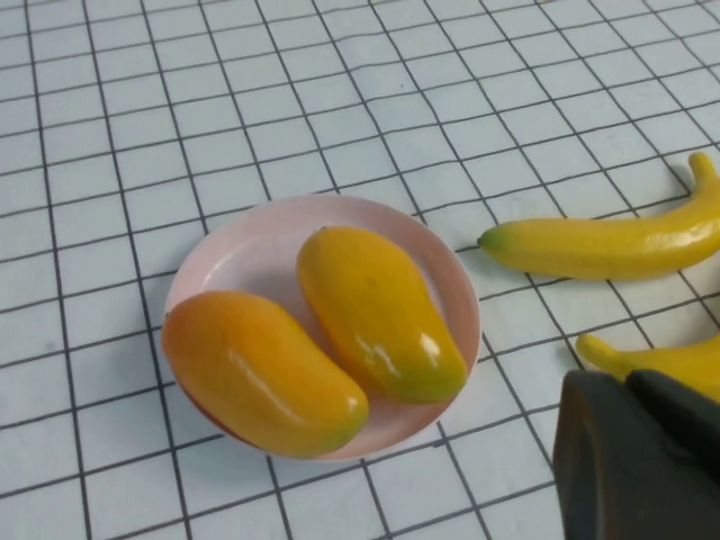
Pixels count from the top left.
Query: So how far away from us is the pink plate at (225, 248) in this picture (inches)?
Result: 18 in
Query: So how far away from us is pixel (575, 329) in this picture (inches)?
Result: 16 in
Query: So how far away from us is pixel (361, 105) in this picture (inches)?
Result: 21 in
Query: So how far away from us is pixel (335, 60) in this picture (inches)?
Result: 22 in
